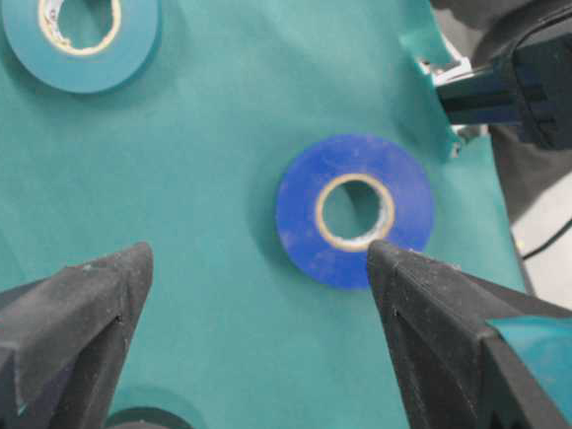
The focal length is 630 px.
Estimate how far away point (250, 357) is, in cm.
33.0
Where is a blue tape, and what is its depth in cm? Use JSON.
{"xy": [367, 158], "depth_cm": 29.8}
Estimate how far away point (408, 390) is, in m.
0.134
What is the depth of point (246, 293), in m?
0.326
